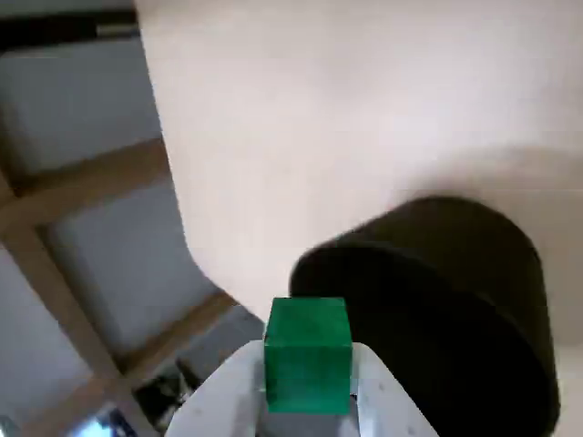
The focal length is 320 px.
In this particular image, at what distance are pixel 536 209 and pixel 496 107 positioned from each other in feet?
0.18

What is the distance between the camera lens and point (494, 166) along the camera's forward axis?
162 millimetres

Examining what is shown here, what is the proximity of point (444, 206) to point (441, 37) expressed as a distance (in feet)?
0.27

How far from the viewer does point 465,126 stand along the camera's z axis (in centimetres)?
16.3

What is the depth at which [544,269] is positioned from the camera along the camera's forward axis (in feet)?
0.54

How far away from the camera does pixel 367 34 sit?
0.18 metres

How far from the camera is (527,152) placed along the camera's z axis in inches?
5.88

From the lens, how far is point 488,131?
157 millimetres

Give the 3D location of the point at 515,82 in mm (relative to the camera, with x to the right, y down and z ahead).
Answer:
(112, -71, 141)

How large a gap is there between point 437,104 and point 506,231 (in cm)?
7.5

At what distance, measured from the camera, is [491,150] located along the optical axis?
0.524 ft

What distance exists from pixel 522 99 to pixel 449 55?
0.04m

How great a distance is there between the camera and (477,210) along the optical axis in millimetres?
173

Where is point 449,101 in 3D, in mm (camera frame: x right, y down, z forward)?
(94, -70, 162)

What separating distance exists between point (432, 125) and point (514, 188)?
52 millimetres

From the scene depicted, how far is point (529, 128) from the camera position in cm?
14.5

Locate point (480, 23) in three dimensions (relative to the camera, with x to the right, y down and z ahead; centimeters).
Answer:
(9.6, -9.7, 14.0)

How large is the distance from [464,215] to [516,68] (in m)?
0.07
